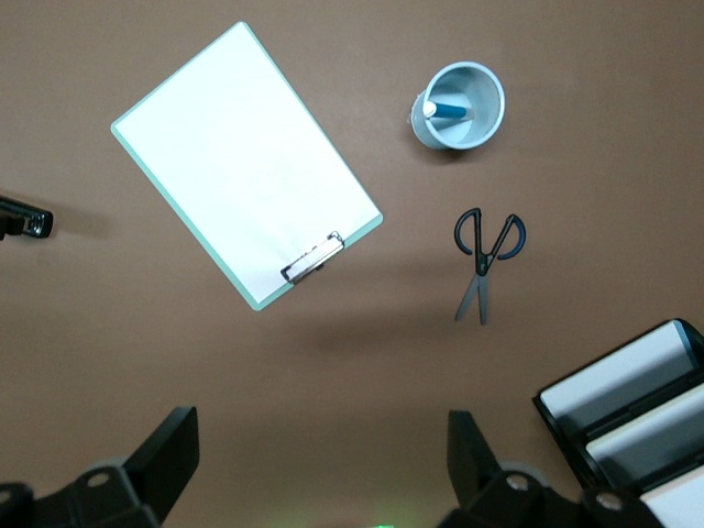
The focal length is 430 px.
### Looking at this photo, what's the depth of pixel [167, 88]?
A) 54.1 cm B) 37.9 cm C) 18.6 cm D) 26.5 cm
A) 54.1 cm

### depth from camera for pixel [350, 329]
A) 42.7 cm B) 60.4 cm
B) 60.4 cm

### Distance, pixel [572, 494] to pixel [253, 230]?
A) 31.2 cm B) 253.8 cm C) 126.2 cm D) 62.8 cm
D) 62.8 cm

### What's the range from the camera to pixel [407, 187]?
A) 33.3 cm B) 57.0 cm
B) 57.0 cm

